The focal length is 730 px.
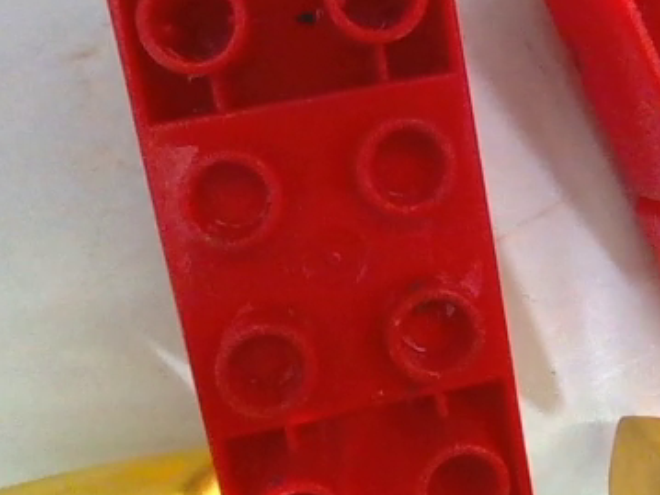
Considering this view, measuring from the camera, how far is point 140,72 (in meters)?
0.067

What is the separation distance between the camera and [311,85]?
0.224 ft

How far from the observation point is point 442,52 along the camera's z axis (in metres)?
0.065

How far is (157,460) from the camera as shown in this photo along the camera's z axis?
0.084 meters

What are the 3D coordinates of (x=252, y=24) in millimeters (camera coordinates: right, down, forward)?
(-7, -21, 66)

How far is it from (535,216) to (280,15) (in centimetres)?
4.2

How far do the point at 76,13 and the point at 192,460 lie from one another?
2.08 inches

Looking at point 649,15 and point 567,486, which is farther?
point 567,486

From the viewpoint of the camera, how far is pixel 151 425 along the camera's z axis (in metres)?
0.094

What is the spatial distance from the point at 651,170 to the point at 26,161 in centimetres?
7.1

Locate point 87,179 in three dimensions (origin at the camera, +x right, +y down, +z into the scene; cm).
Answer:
(-2.8, -0.8, 8.7)

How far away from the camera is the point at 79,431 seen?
9.4cm

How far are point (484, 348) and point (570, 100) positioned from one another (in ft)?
0.117

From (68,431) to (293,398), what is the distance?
1.51 inches

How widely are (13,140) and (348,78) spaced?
1.67 inches

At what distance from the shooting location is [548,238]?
3.55 inches

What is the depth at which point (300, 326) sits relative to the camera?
6.9 cm

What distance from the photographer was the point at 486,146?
0.087 meters

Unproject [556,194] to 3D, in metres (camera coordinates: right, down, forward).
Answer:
(0.029, -0.007, 0.089)

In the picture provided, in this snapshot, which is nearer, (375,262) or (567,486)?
(375,262)

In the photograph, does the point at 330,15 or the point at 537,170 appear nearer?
the point at 330,15
